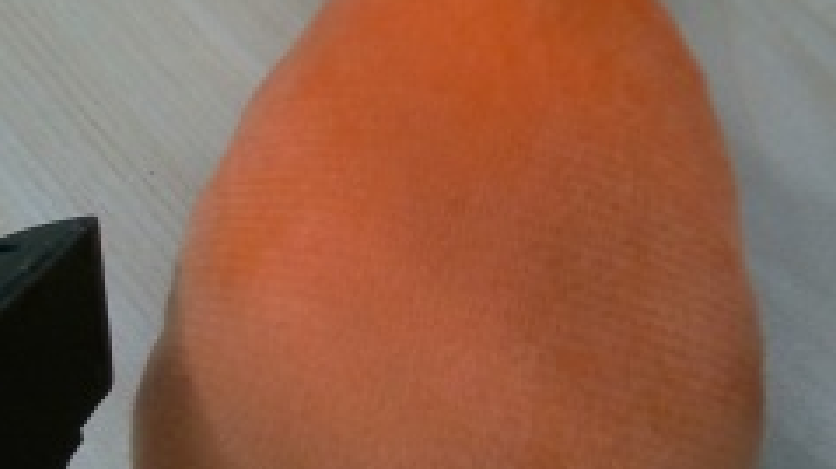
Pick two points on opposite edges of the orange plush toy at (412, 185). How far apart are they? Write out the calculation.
Physical size ≈ 6.3 cm
Edge pixels: (211, 185), (732, 185)
Size in pixels = 732 − 211 = 521 px
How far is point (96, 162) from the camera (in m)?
0.136
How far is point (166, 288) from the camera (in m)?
0.128
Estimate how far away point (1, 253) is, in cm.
7.8
